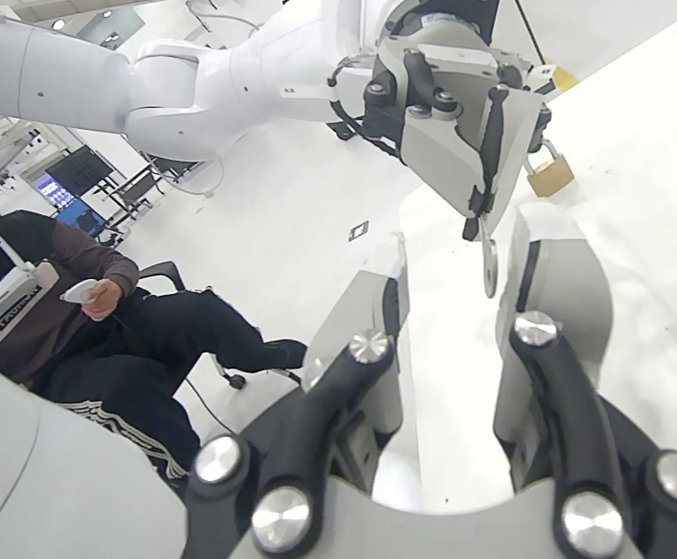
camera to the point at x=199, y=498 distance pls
The camera sees the point at x=199, y=498 at a depth of 3.4 inches.
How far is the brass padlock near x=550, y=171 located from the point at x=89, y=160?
The estimated distance from the point at x=89, y=160 to the brass padlock near x=550, y=171 is 281.3 inches.
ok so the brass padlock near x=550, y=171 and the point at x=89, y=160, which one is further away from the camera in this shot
Of the brass padlock near x=550, y=171 and the point at x=89, y=160, the camera is farther from the point at x=89, y=160.
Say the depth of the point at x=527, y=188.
Along the camera's viewing axis, the point at x=527, y=188 is 17.2 inches out.
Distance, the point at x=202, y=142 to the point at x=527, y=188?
Measured point to point, the point at x=202, y=142 and the point at x=527, y=188 are 13.9 inches apart.
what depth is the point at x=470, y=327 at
From the lens, the point at x=470, y=327 is about 15.0 inches away.
